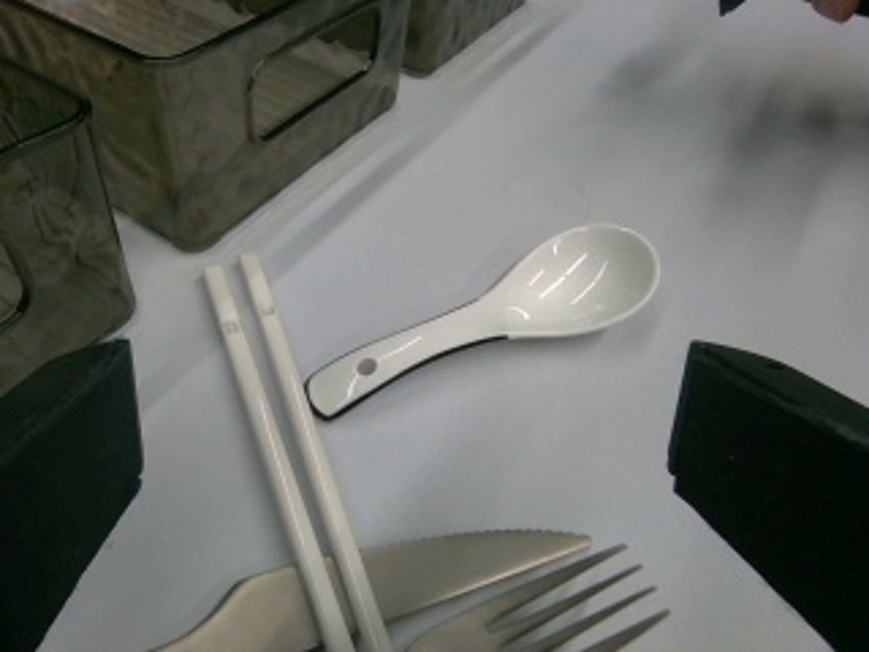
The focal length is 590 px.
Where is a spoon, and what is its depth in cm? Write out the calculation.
Location: (582, 281)
Edges: (324, 366), (656, 255)
Apparent size = √((656 − 324)² + (366 − 255)²) = 350 px
Physical size ≈ 12.6 cm
Distance from the camera = focal length × physical size / apparent size = 590 × 12.6 / 350 = 21.2 cm
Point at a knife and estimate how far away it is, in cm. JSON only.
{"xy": [422, 571], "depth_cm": 15.9}
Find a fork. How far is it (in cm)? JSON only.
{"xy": [498, 618], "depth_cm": 15.4}
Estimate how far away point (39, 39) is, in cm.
18.9
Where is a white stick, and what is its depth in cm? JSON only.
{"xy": [278, 468], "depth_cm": 17.5}
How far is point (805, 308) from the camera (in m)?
0.24
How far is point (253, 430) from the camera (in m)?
0.18
